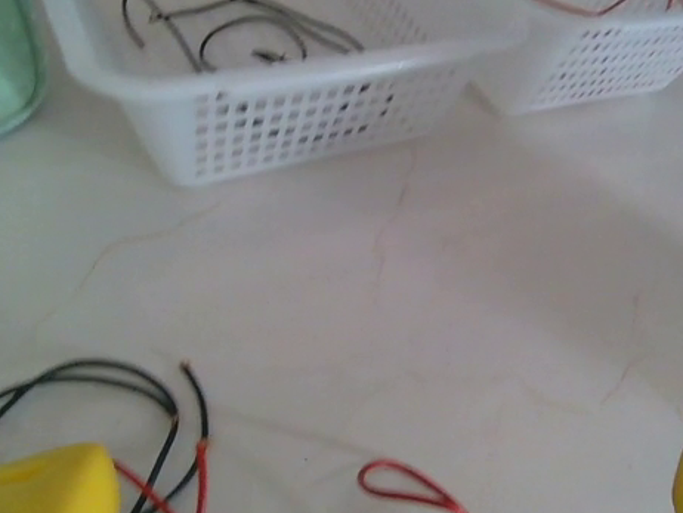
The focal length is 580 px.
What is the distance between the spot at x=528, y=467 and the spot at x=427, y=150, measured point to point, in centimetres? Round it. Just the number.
23
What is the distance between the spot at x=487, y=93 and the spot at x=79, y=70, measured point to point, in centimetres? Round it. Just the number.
30
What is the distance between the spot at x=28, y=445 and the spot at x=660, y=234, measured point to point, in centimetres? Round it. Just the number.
40
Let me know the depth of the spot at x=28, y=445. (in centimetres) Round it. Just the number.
27
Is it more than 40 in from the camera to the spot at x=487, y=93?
nope
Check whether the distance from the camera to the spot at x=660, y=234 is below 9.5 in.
nope
